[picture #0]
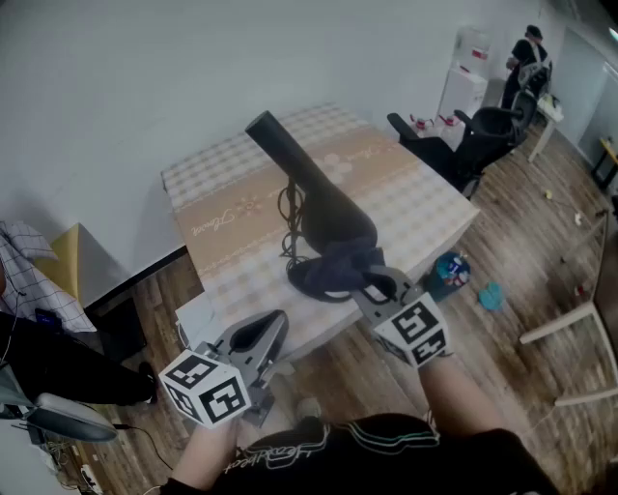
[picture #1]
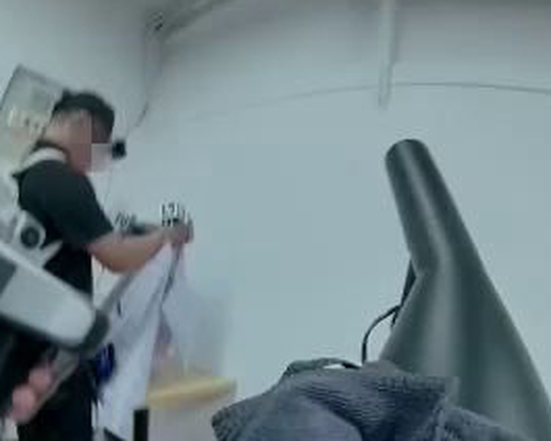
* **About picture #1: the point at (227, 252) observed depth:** 1621 mm
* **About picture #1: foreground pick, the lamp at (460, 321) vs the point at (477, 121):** the lamp at (460, 321)
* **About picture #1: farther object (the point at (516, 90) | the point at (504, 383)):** the point at (516, 90)
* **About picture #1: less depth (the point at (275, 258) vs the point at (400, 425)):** the point at (400, 425)
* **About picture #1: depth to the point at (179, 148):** 2110 mm
